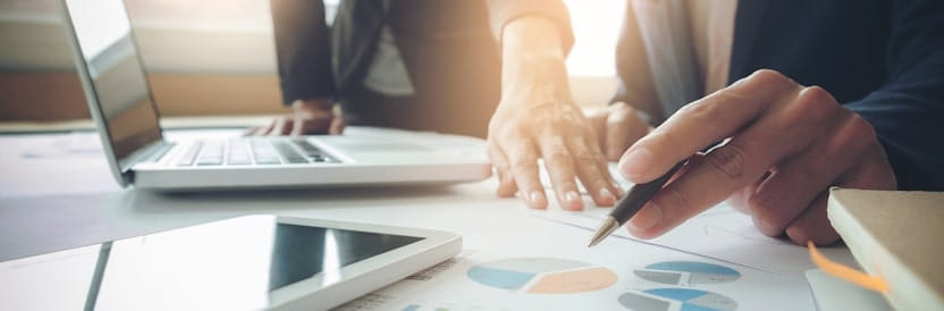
the black pen at pixel 631,204 width, estimated ... 1.1 centimetres
depth of the black pen at pixel 631,204 ... 34.9 centimetres
Euclidean the black pen at pixel 631,204–the laptop keyboard at pixel 253,153 ... 35.6 centimetres
the laptop keyboard at pixel 253,153 z distance from camera ... 58.2 centimetres
